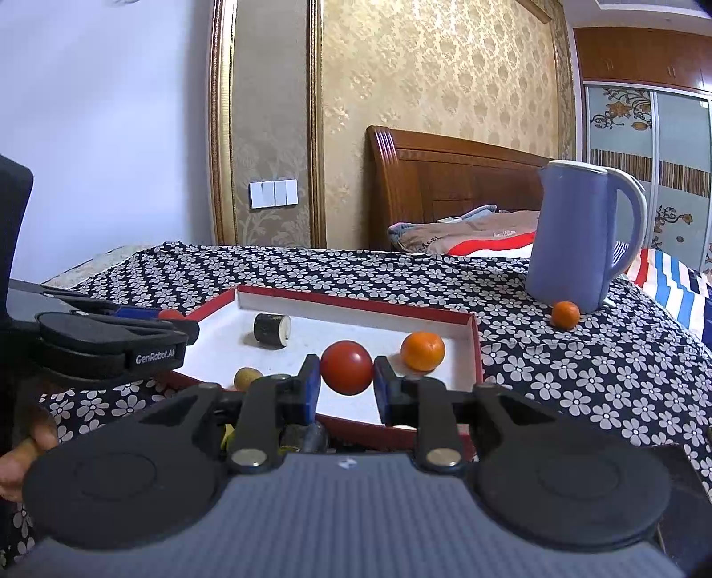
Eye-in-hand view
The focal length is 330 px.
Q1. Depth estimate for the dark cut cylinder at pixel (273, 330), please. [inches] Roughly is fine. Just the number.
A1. 14

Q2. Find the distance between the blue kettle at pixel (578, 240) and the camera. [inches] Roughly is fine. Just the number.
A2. 16

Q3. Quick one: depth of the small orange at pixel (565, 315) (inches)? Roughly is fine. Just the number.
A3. 15

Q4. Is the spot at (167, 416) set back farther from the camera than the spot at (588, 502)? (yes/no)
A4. Yes

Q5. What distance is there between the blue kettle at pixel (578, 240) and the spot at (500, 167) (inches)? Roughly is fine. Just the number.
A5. 59

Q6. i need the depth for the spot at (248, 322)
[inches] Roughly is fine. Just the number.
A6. 17

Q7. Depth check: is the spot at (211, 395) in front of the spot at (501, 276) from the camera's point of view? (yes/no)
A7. Yes

